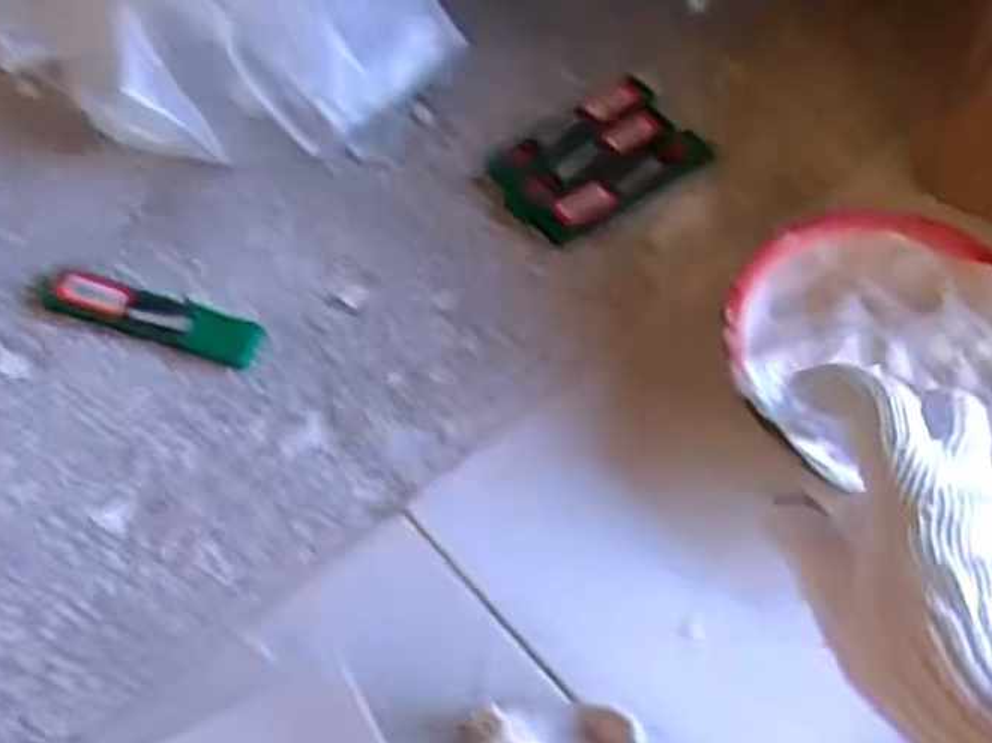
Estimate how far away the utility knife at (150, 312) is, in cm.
58.2
